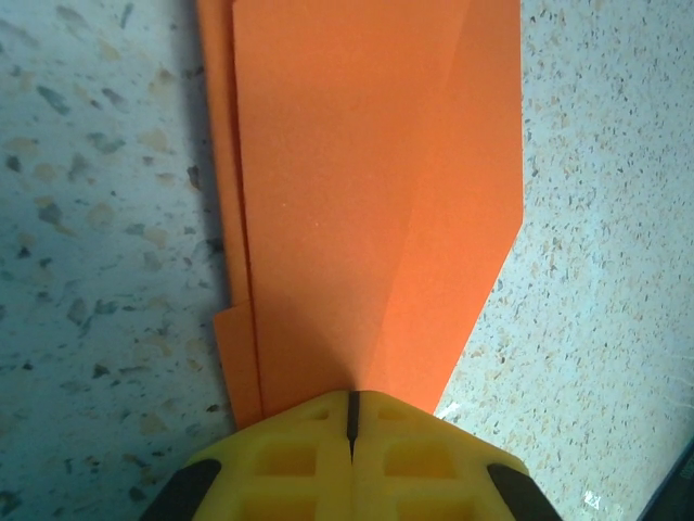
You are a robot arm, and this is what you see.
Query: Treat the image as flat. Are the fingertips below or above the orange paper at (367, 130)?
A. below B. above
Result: A
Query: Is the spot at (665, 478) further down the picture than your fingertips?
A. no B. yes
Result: B
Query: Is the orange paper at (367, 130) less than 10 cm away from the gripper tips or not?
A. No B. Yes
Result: B
